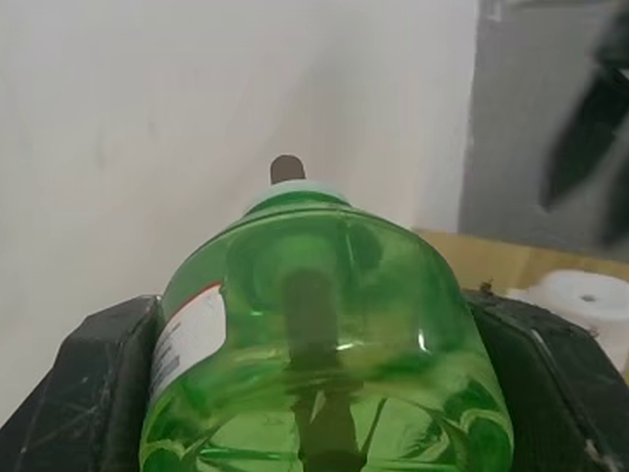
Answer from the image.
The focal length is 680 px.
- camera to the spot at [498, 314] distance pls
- 85 mm, roughly.
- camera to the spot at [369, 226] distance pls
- 89 mm, roughly.
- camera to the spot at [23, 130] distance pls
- 198 mm, roughly.
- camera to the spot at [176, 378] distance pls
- 71 mm, roughly.
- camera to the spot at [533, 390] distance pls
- 73 mm, roughly.
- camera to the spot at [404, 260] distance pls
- 85 mm, roughly.
